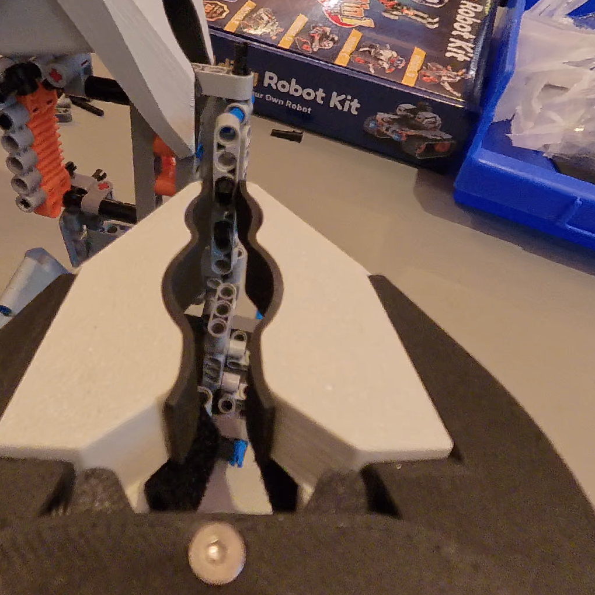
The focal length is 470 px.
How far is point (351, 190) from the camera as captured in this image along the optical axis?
33.5cm

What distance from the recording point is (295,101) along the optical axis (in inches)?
13.33

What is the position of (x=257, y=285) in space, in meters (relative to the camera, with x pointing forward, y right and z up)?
(0.106, -0.010, 0.004)

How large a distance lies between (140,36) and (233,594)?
11.8cm

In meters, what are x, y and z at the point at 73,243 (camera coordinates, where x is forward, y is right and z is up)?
(0.164, -0.085, 0.020)

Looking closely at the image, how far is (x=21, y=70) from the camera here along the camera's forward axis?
118 millimetres

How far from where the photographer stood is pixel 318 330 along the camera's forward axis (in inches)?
3.35

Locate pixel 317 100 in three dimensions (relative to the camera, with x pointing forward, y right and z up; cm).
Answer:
(33.2, 1.2, 14.6)

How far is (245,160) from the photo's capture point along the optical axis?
139 mm

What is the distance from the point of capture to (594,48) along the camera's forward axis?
1.019 ft

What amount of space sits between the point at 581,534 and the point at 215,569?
0.141 ft

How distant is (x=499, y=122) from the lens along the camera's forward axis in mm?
395

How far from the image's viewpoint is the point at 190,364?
0.248ft

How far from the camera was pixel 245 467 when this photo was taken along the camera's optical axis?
22.8 cm
